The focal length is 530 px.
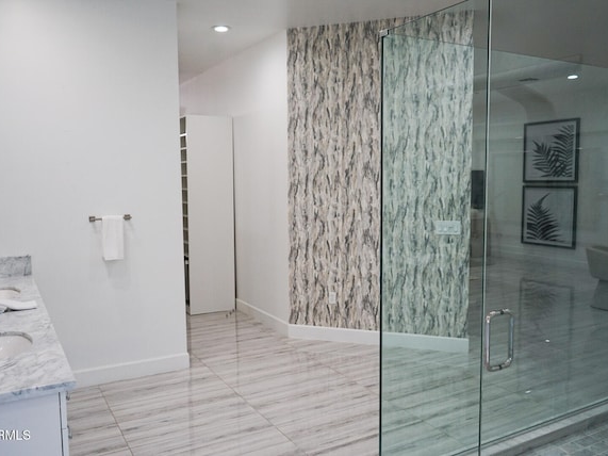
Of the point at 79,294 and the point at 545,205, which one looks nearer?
the point at 545,205

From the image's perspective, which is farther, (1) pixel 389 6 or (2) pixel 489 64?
(1) pixel 389 6

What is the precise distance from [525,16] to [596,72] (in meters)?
0.60

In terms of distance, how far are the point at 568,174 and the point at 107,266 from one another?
298 cm

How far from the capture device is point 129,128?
376 centimetres

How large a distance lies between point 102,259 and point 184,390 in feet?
3.54

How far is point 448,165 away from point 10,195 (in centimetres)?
272

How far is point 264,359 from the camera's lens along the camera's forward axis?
169 inches

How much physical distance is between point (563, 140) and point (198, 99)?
4.92 meters

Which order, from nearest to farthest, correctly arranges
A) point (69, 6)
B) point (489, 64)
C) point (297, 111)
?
point (489, 64)
point (69, 6)
point (297, 111)

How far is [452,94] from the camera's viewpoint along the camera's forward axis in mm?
2459

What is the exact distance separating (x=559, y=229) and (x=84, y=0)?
328cm

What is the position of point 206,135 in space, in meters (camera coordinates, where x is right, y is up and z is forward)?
(-1.05, 0.99, 5.68)

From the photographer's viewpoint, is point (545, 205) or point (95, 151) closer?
point (545, 205)

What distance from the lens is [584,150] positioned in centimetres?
289

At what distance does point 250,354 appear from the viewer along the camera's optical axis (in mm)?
4442

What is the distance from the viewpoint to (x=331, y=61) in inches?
182

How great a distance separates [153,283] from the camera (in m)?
3.93

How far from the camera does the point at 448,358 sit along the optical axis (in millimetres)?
2625

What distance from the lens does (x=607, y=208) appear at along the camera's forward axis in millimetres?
3090

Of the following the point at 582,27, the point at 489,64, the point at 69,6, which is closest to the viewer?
the point at 489,64

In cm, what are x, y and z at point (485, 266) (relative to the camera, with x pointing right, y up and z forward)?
(85, -18, 252)

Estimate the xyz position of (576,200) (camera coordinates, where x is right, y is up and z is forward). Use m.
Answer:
(1.47, 0.15, 2.90)
